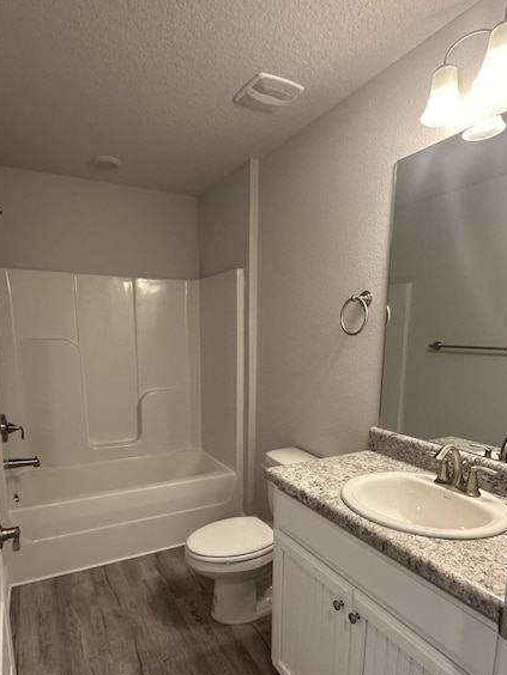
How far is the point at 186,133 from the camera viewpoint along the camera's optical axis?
234 cm

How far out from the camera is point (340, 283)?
2015 mm

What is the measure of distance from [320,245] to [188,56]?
0.91m

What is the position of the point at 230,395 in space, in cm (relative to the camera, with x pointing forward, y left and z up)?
(284, 16, -42)

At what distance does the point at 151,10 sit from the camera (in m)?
1.53

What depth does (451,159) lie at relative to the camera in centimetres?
159

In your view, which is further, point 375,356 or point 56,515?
point 56,515

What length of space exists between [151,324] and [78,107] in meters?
1.49

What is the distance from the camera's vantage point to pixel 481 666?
0.76 metres

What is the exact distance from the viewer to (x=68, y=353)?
9.71 feet

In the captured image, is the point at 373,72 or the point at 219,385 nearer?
the point at 373,72

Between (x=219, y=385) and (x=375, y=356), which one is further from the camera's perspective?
(x=219, y=385)

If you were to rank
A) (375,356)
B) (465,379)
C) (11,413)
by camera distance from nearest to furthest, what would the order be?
(465,379), (375,356), (11,413)

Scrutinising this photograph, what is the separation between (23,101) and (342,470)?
207 centimetres

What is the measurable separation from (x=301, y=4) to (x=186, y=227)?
1.99 meters

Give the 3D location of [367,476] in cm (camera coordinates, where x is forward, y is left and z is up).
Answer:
(138, -39, -48)

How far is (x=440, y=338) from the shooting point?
1589 millimetres

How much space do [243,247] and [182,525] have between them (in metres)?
1.82

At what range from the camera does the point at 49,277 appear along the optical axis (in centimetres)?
289

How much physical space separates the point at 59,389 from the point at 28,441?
1.34ft

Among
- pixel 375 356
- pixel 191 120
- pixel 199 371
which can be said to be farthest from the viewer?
pixel 199 371

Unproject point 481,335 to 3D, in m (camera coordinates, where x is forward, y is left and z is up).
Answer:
(1.45, -0.76, -0.01)

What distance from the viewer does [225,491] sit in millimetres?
2726
